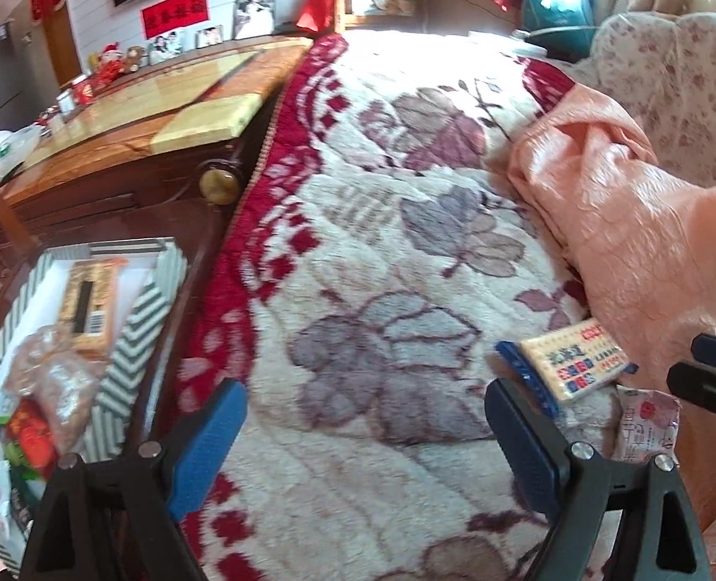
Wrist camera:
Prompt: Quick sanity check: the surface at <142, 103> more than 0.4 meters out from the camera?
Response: Yep

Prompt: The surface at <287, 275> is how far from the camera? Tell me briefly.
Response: Roughly 0.266 meters.

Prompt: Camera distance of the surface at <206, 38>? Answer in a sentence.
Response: That's 1.330 meters.

